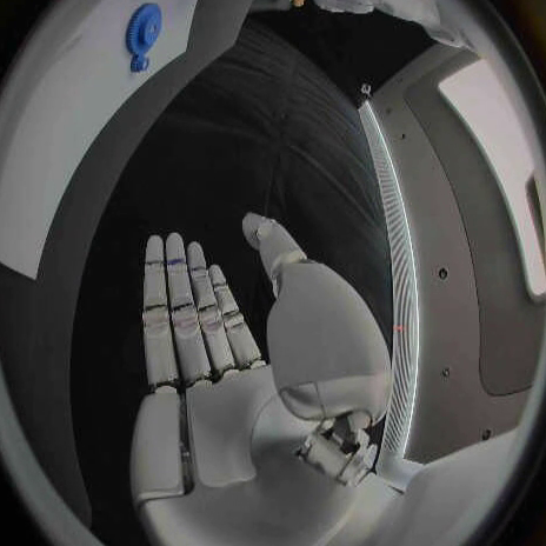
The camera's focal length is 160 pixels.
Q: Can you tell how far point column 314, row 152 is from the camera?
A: About 35.2 in
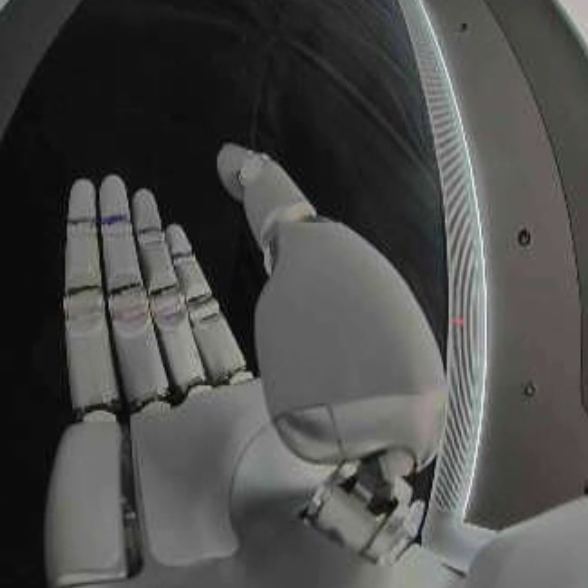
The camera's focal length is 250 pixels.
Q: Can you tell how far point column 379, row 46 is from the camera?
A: About 40.0 in
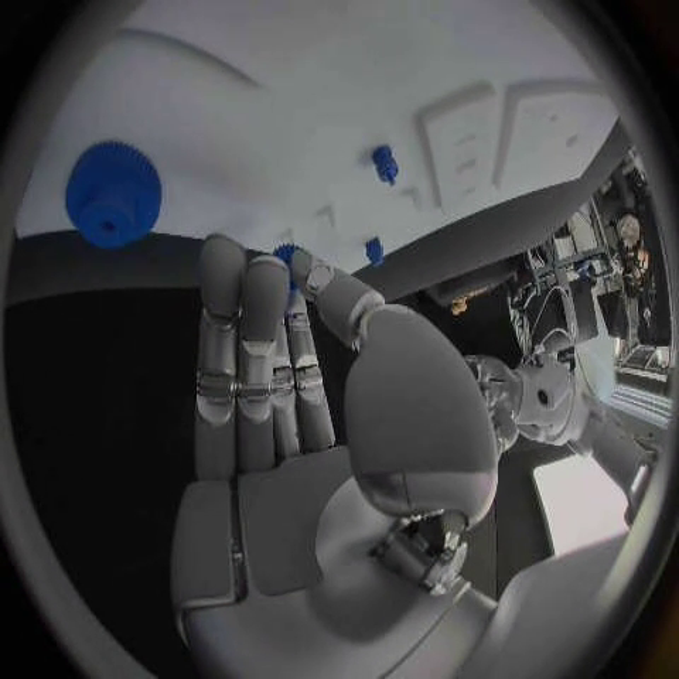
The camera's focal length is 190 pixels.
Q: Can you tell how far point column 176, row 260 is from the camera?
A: About 5.5 in
